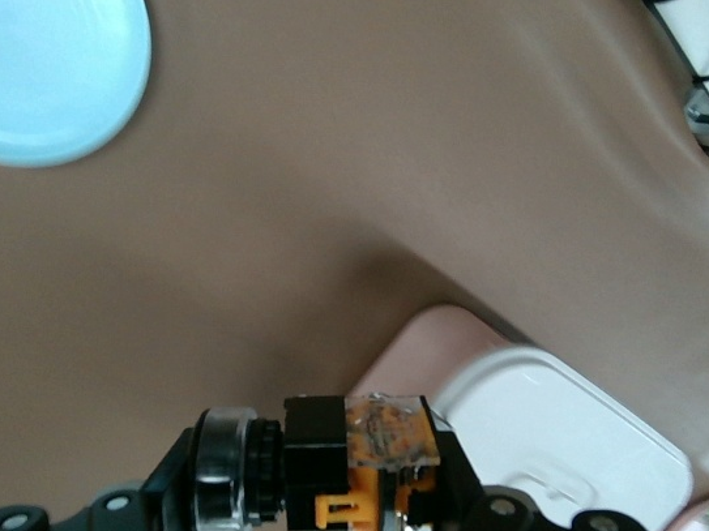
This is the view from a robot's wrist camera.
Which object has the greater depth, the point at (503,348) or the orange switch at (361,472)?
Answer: The point at (503,348).
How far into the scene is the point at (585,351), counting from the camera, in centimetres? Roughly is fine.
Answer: 60 cm.
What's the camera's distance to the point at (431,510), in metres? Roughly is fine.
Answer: 0.13 m.
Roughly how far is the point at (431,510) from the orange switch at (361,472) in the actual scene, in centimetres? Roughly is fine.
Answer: 2 cm.
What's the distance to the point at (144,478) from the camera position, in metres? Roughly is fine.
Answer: 0.50 m.
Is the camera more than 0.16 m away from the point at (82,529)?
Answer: No.
